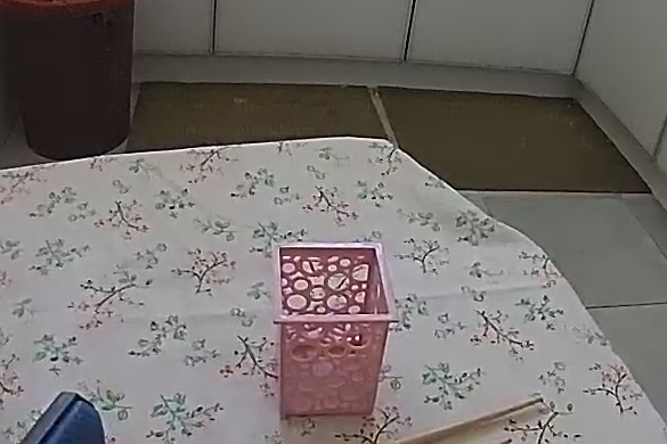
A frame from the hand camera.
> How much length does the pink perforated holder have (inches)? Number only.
4.6
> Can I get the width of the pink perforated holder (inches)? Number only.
2.7
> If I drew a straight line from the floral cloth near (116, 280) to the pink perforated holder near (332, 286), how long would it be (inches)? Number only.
8.0
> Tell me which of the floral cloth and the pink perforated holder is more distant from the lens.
floral cloth
